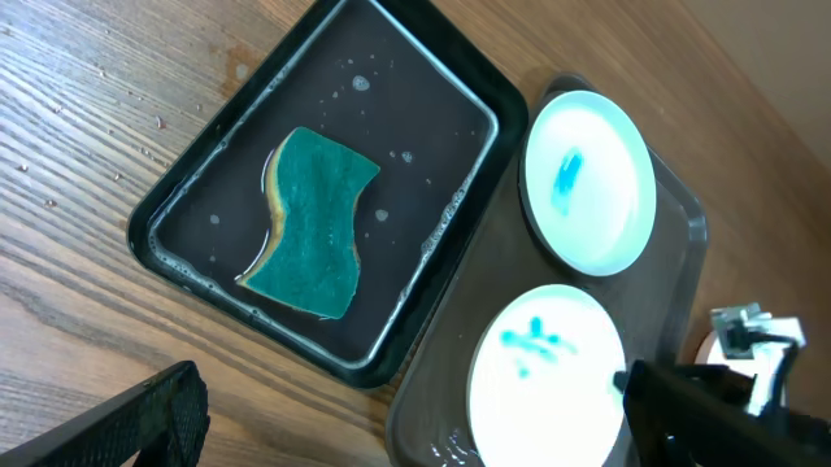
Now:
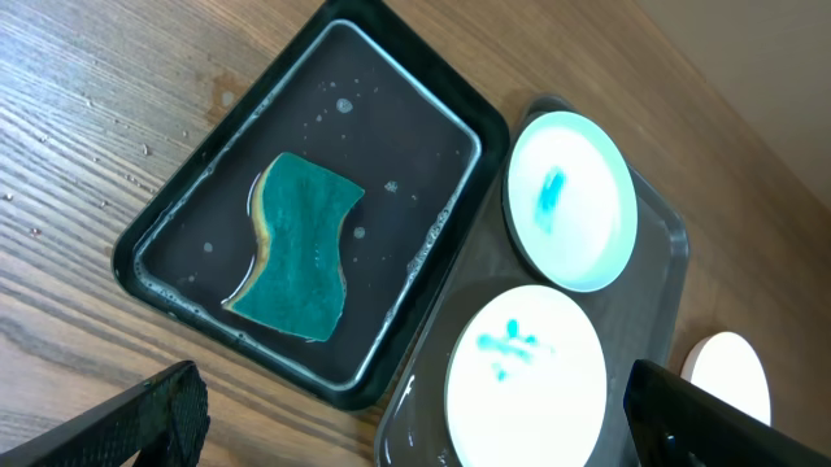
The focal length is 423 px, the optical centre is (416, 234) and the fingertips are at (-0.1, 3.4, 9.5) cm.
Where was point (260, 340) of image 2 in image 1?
[274, 317]
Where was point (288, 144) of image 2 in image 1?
[303, 119]
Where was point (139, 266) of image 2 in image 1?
[153, 240]
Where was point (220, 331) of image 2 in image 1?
[233, 306]
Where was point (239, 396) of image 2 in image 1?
[253, 372]
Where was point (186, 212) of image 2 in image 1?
[200, 186]
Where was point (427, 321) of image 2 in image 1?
[441, 302]
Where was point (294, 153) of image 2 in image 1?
[309, 128]
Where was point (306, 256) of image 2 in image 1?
[320, 233]
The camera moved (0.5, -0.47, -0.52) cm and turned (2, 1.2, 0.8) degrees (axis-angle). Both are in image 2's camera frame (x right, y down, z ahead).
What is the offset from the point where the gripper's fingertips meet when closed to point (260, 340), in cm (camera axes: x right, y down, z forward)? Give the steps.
In image 1: (274, 317)
Lens distortion: small
With the camera's turn undone = (274, 317) rotated by (-2, -1.2, -0.8) degrees = (264, 335)
Shift in y = 335 - 340 = -5 px, too small to triangulate
Estimated depth ≈ 28.1 cm
Right of the camera = (x - centre x) · depth / focal length = (260 - 416) · 28.1 / 423 = -10.4 cm
Down from the camera = (y - centre y) · depth / focal length = (340 - 234) · 28.1 / 423 = 7.0 cm
Offset = (right, down, depth) - fingertips = (-10.4, 7.0, 28.1) - (-0.1, 3.4, 9.5) = (-10.3, 3.6, 18.6) cm
Is that point where the fingertips would close? no
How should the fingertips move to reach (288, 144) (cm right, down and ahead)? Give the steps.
In image 1: (303, 119)
Lens distortion: small
With the camera's turn undone = (303, 119) rotated by (-2, -1.2, -0.8) degrees = (293, 136)
Shift in y = 136 - 144 = -8 px, too small to triangulate
Estimated depth ≈ 30.8 cm
Right of the camera = (x - centre x) · depth / focal length = (288 - 416) · 30.8 / 423 = -9.3 cm
Down from the camera = (y - centre y) · depth / focal length = (144 - 234) · 30.8 / 423 = -6.6 cm
Offset = (right, down, depth) - fingertips = (-9.3, -6.6, 30.8) - (-0.1, 3.4, 9.5) = (-9.2, -10.0, 21.3) cm
Is that point where the fingertips would close? no
